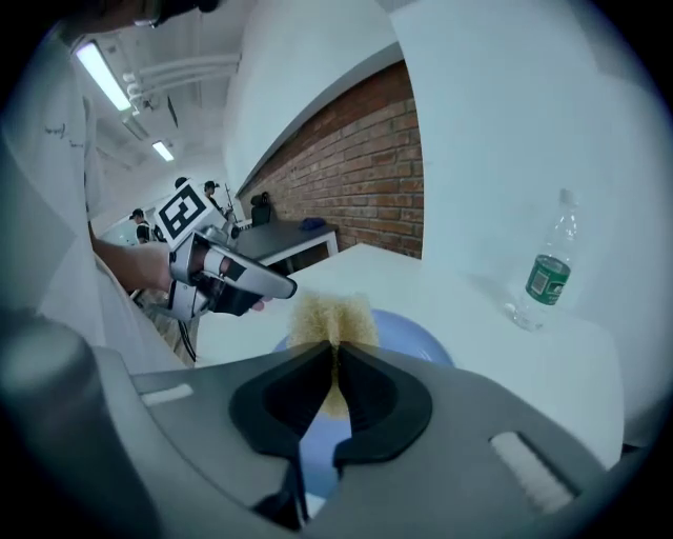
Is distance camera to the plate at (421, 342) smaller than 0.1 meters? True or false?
false
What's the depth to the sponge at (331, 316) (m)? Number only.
0.115
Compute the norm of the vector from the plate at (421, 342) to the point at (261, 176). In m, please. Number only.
2.420
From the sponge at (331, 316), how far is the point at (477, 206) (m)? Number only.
0.378
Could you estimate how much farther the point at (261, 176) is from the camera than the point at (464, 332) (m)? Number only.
1.692
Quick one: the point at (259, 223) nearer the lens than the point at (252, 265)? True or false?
false
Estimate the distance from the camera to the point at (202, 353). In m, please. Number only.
0.243
